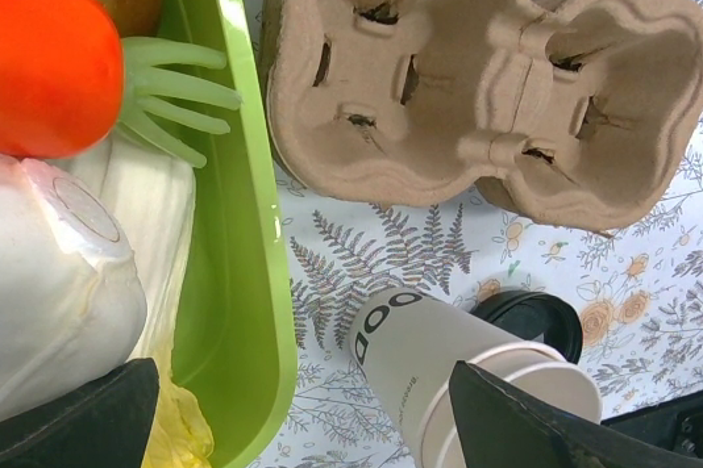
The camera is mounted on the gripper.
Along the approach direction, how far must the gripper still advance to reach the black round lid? about 5.6 inches
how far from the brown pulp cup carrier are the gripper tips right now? about 8.6 inches
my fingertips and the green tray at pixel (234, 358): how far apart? about 4.8 inches
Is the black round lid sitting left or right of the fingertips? right
